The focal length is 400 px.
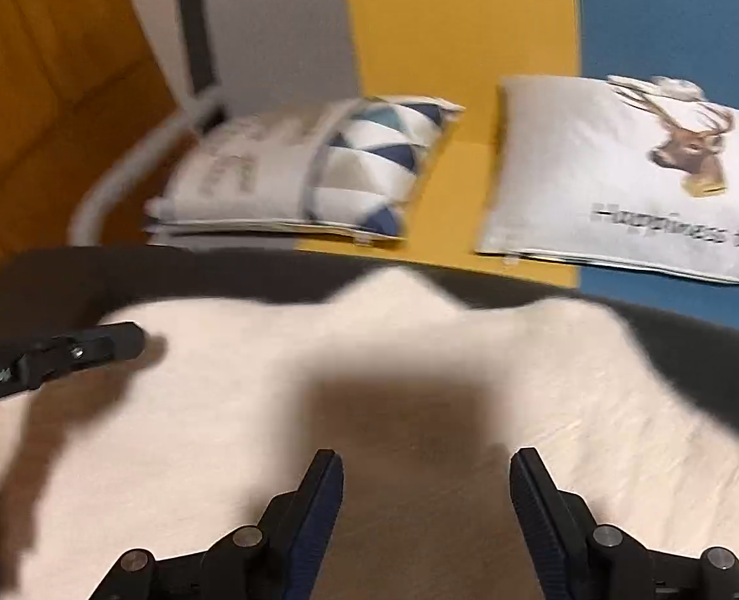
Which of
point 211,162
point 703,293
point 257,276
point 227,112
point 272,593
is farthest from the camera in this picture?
point 227,112

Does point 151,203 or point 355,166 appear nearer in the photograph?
point 355,166

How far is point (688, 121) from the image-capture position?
0.37m

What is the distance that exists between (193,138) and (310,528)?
91.4 centimetres

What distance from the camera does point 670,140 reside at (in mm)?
373

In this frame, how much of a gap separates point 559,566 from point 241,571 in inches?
2.43

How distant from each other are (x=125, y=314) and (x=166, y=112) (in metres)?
1.31

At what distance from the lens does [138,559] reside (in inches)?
2.40

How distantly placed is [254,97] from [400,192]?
0.50 m

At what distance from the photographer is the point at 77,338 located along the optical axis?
171mm

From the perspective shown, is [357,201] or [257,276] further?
[357,201]

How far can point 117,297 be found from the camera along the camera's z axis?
1.070ft

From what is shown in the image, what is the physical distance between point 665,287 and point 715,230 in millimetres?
102

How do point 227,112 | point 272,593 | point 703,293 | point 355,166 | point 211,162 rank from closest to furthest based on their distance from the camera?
point 272,593 < point 703,293 < point 355,166 < point 211,162 < point 227,112

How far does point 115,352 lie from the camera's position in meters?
0.19

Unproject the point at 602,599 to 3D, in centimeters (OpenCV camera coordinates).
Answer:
(3.9, 5.1, 4.6)

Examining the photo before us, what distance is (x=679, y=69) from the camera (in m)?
0.42

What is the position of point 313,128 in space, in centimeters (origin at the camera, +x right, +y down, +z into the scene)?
(-9.3, -27.2, 59.4)

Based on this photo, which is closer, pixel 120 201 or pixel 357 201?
pixel 357 201

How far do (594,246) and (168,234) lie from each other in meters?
0.70

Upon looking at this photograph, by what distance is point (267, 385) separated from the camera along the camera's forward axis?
0.600ft

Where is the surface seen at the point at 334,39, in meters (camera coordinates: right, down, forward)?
(-0.081, -0.495, 0.644)

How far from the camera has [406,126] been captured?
0.58 metres
